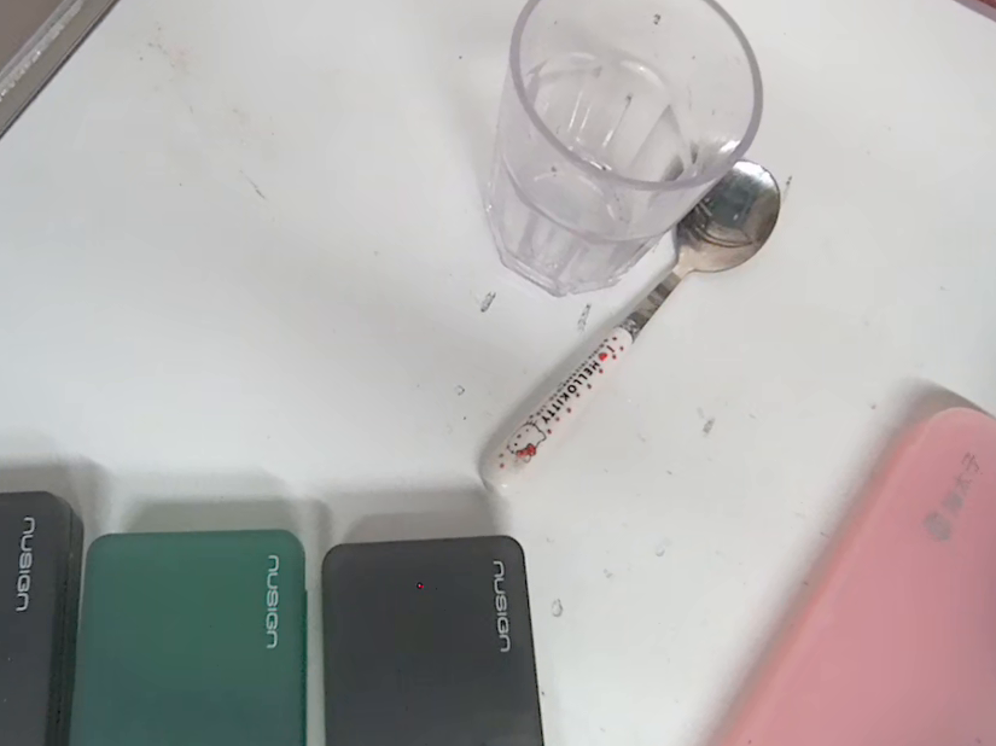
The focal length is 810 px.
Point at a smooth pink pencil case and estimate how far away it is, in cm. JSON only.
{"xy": [887, 700], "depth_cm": 28.1}
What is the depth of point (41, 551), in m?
0.255
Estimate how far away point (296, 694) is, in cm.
25.2
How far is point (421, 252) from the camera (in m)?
0.334
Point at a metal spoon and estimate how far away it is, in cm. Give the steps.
Location: (727, 227)
Edge pixels: (482, 470), (773, 180)
Size in the image = √((773 − 482)² + (470 − 180)²) = 411 px
True size ≈ 16.3 cm
Depth = focal length × true size ÷ size in the image = 810 × 16.3 ÷ 411 = 32.1 cm
